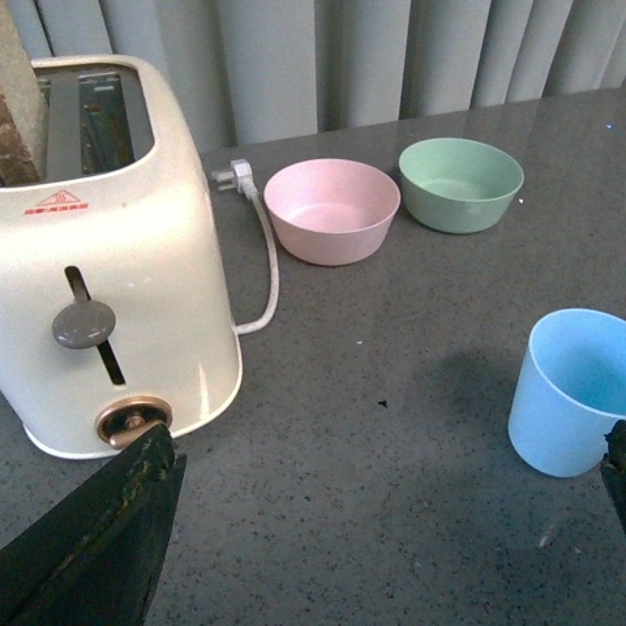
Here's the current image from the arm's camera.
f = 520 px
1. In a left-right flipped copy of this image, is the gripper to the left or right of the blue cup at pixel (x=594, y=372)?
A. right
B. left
A.
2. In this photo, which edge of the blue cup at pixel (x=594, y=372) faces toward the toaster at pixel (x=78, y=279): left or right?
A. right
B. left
B.
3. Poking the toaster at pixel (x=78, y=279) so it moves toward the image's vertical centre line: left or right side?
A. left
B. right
A.
